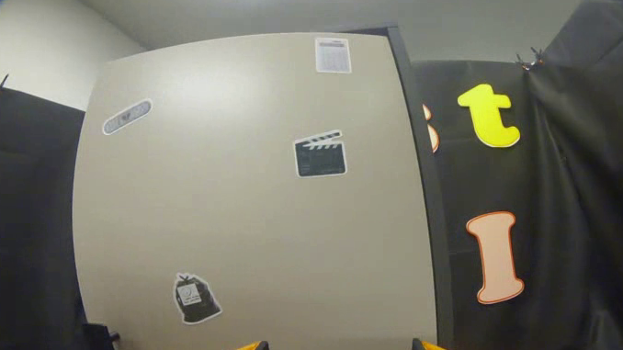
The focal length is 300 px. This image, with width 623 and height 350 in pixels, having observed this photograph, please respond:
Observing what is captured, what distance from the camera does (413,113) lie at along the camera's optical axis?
281 mm

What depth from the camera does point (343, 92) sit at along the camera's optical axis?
293 mm

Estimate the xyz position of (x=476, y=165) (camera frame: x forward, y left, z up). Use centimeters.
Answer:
(80.3, -50.4, 5.0)

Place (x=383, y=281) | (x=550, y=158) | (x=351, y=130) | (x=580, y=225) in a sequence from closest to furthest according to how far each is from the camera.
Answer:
(x=383, y=281)
(x=351, y=130)
(x=580, y=225)
(x=550, y=158)

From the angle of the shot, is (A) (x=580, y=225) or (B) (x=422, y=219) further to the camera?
(A) (x=580, y=225)

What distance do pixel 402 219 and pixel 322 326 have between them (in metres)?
0.133

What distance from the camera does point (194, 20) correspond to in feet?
4.967

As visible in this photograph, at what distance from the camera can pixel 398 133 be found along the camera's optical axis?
0.277 m

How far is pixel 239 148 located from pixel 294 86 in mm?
93

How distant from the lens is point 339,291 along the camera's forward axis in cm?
23.7

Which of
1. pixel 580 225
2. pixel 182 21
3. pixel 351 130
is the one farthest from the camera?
pixel 182 21

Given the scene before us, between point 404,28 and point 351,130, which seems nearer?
point 351,130

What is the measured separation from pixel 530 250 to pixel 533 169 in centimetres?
30.1

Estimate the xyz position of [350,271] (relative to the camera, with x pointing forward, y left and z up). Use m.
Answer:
(0.242, -0.034, -0.096)

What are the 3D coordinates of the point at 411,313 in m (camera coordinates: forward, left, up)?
(0.228, -0.091, -0.142)

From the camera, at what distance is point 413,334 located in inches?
8.74

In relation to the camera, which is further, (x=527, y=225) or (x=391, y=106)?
(x=527, y=225)

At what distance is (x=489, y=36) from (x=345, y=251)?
127.1 cm

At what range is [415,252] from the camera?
0.799 ft

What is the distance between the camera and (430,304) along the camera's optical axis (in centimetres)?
22.9

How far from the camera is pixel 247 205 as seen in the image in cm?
25.8

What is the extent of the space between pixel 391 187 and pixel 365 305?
0.125 meters

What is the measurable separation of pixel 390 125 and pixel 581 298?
90.1 centimetres
